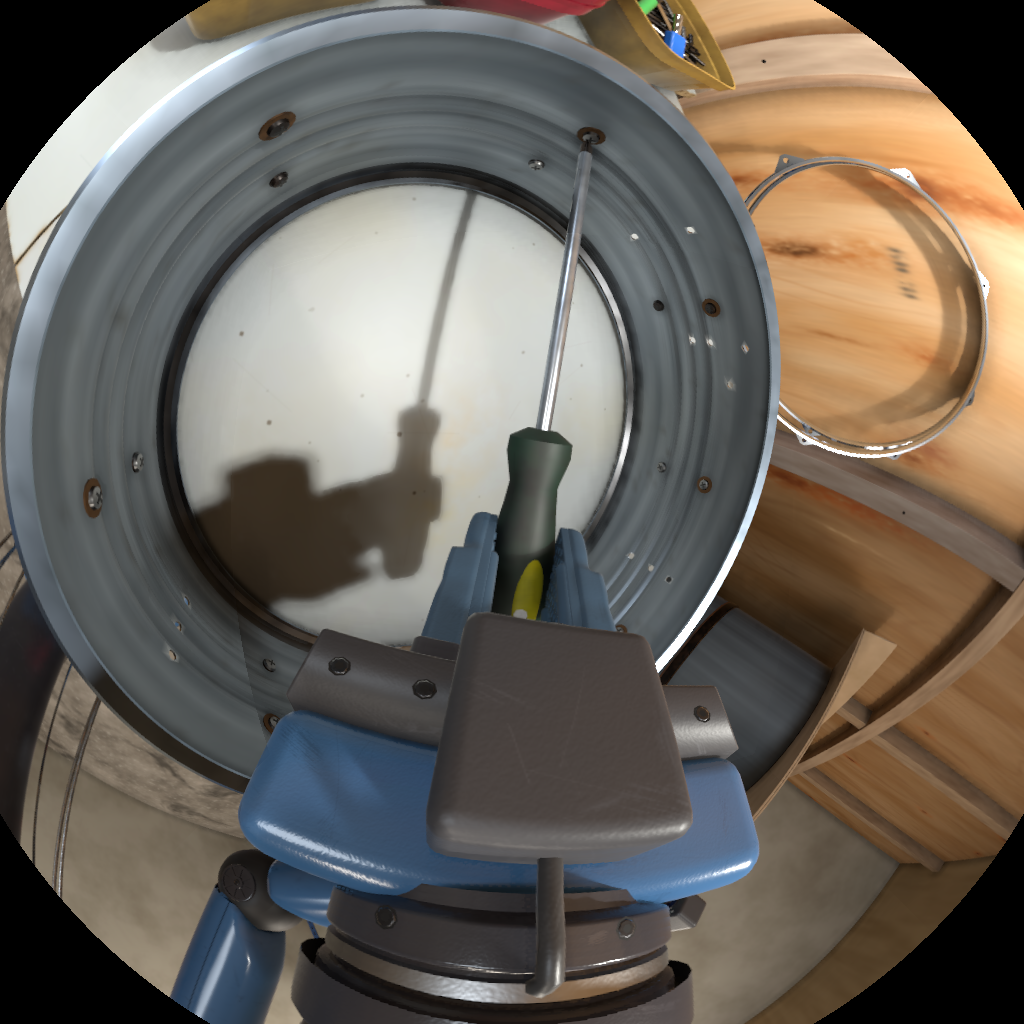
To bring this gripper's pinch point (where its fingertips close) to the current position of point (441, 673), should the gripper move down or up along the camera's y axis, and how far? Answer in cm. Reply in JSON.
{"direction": "down", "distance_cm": 1.7}

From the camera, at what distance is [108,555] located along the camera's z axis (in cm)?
6.8

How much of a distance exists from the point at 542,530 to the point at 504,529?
0.049 ft

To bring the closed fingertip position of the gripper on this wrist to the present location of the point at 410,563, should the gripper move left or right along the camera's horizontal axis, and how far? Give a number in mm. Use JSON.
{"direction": "left", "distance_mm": 78}

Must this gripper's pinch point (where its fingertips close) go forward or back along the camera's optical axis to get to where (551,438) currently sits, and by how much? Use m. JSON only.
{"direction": "back", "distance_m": 0.029}

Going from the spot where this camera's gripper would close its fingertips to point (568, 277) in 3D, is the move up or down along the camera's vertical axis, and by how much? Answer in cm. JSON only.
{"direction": "up", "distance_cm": 10.7}

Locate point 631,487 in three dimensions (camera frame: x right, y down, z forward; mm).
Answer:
(109, -22, 314)

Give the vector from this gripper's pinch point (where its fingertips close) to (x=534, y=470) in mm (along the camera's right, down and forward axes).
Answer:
(3, -31, -27)

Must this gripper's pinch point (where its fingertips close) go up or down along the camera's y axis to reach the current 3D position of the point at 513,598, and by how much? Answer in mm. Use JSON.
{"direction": "down", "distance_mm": 19}

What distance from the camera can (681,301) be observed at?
19.8cm

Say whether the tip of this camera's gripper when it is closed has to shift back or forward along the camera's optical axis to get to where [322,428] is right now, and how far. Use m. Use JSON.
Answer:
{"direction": "forward", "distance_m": 0.024}

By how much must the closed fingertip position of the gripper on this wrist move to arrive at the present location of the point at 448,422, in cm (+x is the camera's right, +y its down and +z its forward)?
(-4.6, -7.3, 6.5)

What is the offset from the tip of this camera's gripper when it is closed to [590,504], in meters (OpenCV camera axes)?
(0.068, -0.023, 0.169)

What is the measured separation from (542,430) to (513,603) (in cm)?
6.9

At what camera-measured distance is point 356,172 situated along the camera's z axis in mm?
115

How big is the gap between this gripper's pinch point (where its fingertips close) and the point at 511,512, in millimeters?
25

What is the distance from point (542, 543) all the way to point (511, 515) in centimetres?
1.6

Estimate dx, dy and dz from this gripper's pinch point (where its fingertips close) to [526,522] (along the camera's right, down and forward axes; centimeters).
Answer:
(0.1, -1.2, -2.2)

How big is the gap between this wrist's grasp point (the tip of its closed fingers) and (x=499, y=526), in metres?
0.020

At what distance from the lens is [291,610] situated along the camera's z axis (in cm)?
20.9
